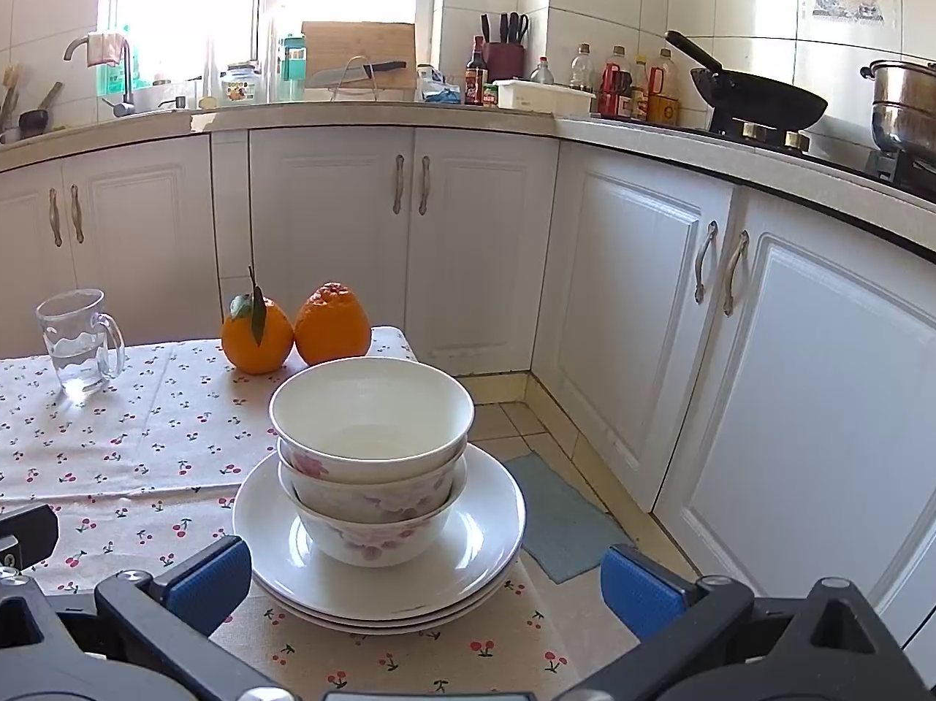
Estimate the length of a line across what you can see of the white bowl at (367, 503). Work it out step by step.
Physical size ~ 8.2 cm
Edge pixels: (295, 493), (451, 480)
Size in the image = sqrt((451 - 295)**2 + (493 - 480)**2) = 157 px
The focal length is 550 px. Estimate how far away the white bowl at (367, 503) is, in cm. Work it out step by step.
Depth = focal length * physical size / size in the image = 550 * 8.2 / 157 = 28.7 cm
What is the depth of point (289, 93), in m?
1.188
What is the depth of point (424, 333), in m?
1.431
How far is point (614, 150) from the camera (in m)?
1.006
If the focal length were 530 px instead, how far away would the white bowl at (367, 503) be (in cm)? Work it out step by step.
Depth = focal length * physical size / size in the image = 530 * 8.2 / 157 = 27.7 cm
